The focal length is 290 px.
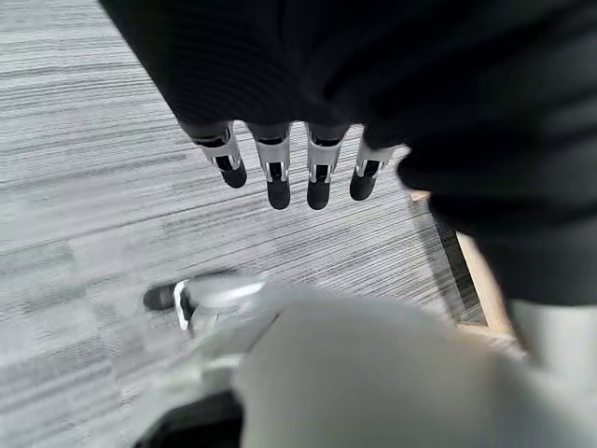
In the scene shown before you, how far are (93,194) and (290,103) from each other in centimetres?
56.5

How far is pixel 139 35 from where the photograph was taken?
0.06 meters

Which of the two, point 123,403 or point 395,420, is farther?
point 123,403

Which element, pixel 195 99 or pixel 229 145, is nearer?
pixel 195 99

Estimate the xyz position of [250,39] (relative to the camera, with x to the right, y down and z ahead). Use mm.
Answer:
(-11, -41, 59)

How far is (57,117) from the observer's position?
1.652 ft

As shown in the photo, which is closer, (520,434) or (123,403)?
(520,434)

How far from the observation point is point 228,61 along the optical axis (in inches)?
2.55

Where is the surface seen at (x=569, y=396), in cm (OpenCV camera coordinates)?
(6.2, 3.6, 6.7)

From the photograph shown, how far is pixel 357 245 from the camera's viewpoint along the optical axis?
2.180 feet

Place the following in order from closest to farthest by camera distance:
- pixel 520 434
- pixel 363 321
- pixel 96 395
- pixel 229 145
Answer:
pixel 520 434 < pixel 363 321 < pixel 229 145 < pixel 96 395

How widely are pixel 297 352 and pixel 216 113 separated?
0.08 metres

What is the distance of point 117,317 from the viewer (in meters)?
0.50

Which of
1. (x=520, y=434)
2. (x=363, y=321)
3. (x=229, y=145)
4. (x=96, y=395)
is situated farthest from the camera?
(x=96, y=395)

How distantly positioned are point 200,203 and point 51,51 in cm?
37.2

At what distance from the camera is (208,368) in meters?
0.15

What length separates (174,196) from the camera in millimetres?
548

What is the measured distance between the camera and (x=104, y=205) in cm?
51.0

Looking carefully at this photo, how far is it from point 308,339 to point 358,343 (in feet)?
0.07

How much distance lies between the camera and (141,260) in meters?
0.52

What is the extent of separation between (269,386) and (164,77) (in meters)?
0.10

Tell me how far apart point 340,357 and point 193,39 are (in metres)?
0.09

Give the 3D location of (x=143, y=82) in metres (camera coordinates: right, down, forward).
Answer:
(-0.315, -0.311, 0.570)
